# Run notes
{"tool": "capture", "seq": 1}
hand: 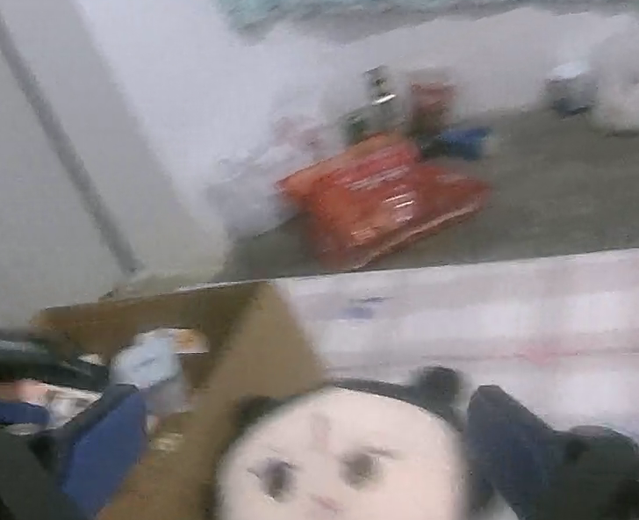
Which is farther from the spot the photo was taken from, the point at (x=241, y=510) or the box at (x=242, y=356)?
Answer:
box at (x=242, y=356)
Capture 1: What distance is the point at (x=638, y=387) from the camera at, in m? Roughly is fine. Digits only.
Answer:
0.43
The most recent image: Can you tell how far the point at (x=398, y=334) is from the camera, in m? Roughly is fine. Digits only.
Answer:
0.57
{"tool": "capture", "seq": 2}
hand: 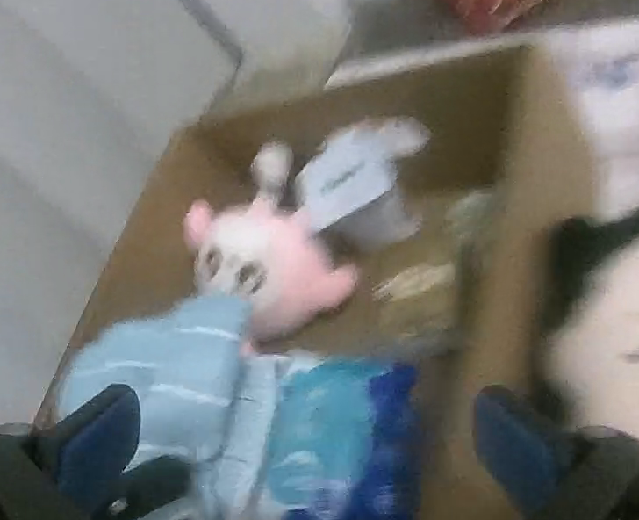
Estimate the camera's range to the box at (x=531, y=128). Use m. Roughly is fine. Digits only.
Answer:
0.32
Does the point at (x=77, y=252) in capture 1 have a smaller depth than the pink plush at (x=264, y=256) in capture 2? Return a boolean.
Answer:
false
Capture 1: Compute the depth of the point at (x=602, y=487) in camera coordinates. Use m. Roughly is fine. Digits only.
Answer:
0.08
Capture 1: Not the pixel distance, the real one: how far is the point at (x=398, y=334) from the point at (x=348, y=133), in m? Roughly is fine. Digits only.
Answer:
1.33
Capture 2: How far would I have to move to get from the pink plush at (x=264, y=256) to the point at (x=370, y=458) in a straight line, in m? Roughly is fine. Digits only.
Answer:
0.15
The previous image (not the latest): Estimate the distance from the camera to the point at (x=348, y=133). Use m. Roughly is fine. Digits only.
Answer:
1.83
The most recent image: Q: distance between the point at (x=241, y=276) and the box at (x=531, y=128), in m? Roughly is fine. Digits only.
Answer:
0.21
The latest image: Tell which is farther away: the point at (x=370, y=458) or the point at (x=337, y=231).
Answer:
point at (x=337, y=231)
